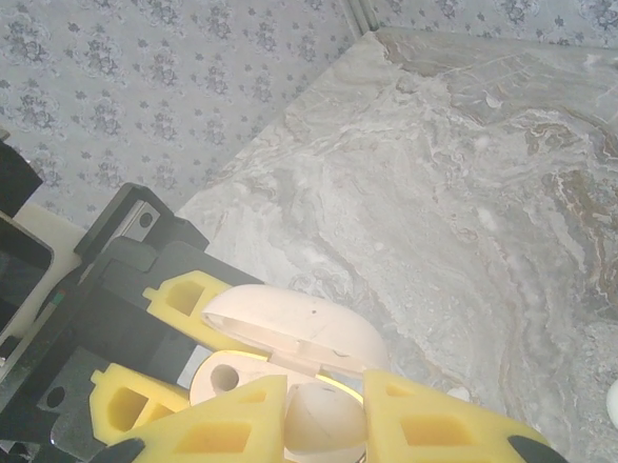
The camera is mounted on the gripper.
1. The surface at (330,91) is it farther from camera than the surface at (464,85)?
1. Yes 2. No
1
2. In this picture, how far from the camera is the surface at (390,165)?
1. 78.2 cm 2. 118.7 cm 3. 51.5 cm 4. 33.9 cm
3
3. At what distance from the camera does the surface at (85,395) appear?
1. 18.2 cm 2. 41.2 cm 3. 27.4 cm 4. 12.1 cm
4
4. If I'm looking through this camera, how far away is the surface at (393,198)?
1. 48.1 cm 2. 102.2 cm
1
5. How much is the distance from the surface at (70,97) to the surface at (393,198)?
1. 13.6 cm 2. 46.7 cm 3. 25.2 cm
2
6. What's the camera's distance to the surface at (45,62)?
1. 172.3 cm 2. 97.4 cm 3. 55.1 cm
3
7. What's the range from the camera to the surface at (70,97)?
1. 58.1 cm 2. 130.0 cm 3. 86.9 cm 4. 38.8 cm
1
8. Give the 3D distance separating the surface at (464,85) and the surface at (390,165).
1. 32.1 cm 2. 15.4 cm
2
